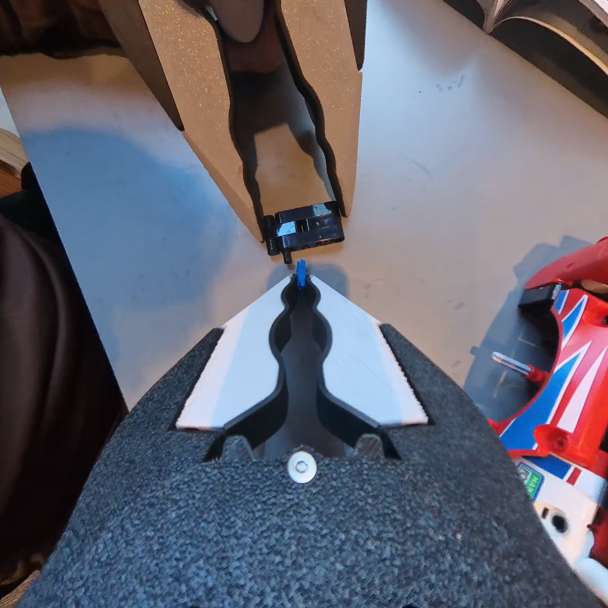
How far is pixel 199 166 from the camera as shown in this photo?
177 mm

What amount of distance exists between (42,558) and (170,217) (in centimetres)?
33.7

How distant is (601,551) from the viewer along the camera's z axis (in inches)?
3.12

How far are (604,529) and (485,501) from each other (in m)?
0.07

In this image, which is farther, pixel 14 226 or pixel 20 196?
pixel 20 196

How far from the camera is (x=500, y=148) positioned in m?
0.15

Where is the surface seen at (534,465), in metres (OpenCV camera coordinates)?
(0.085, 0.060, 0.094)

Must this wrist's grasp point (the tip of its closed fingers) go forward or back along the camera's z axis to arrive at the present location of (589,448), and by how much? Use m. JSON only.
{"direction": "back", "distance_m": 0.069}

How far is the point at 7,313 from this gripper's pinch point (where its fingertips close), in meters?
0.23

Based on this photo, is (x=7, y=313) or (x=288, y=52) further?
(x=7, y=313)

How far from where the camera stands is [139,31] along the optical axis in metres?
0.10

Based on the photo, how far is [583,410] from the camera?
87 mm

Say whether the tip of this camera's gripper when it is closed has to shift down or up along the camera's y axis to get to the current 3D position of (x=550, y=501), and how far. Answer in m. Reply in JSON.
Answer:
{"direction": "down", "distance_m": 0.081}

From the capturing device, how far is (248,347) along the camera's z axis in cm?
8.6

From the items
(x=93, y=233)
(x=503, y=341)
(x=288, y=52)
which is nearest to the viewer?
(x=288, y=52)

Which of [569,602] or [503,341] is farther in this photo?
[503,341]

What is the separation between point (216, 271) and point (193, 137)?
0.07 metres

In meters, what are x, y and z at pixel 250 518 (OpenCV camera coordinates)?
(-0.009, 0.038, 0.045)

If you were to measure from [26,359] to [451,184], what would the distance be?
320 mm

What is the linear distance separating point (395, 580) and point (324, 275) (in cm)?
12.9

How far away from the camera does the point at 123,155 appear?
186 mm

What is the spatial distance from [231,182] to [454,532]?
14.5 centimetres

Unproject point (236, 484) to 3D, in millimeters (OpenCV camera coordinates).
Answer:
(-13, 35, 49)

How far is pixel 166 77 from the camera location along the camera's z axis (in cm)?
10.5

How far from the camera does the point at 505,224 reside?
0.14m

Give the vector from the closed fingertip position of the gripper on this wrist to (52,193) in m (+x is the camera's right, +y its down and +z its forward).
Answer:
(-0.186, -0.068, 0.036)

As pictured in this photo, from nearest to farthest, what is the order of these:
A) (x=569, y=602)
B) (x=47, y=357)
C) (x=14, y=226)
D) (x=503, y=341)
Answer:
(x=569, y=602) → (x=503, y=341) → (x=47, y=357) → (x=14, y=226)
